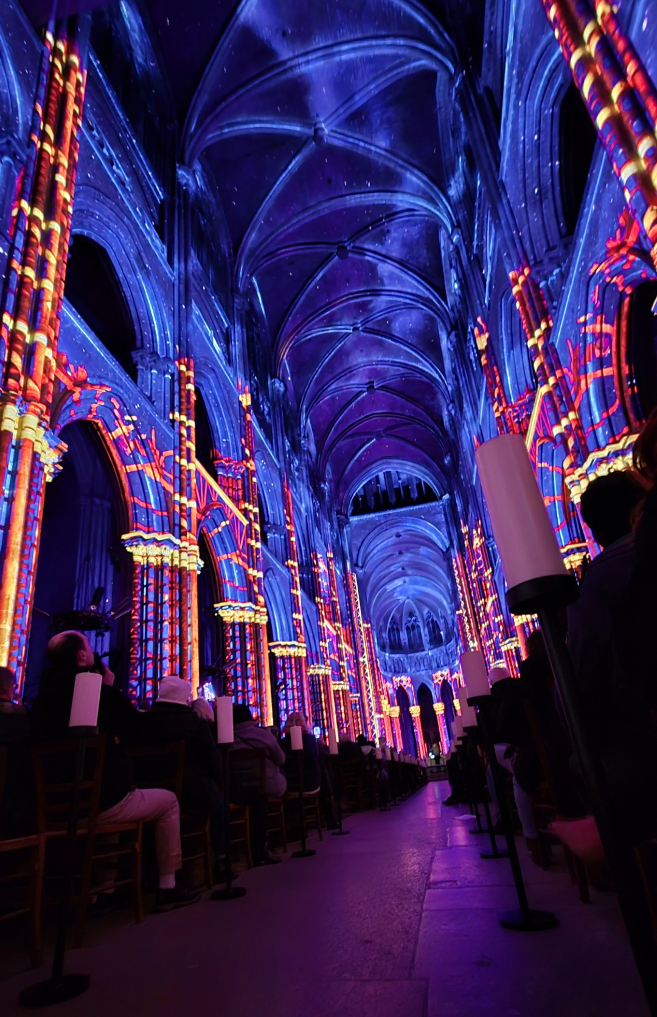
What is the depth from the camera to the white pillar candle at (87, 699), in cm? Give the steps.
Edge pixels: (88, 671), (82, 727)
True span across the view ≈ 20.8 cm
Apparent span = √((88 - 82)² + (727 - 671)²) = 56 px
Focal length ≈ 560 px
Distance from the camera = focal length × true span / apparent span = 560 × 20.8 / 56 = 208.0 cm
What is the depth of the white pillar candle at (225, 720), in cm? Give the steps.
Edge pixels: (223, 695), (225, 744)
True span across the view ≈ 27.3 cm
Apparent span = √((225 - 223)² + (744 - 695)²) = 49 px
Distance from the camera = focal length × true span / apparent span = 560 × 27.3 / 49 = 312.0 cm
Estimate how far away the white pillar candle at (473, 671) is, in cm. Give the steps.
Edge pixels: (469, 650), (479, 696)
True span across the view ≈ 22.2 cm
Apparent span = √((479 - 469)² + (696 - 650)²) = 47 px
Distance from the camera = focal length × true span / apparent span = 560 × 22.2 / 47 = 264.5 cm
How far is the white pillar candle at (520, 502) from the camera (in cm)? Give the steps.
Edge pixels: (499, 435), (536, 578)
True span across the view ≈ 31.1 cm
Apparent span = √((536 - 499)² + (578 - 435)²) = 148 px
Distance from the camera = focal length × true span / apparent span = 560 × 31.1 / 148 = 117.7 cm
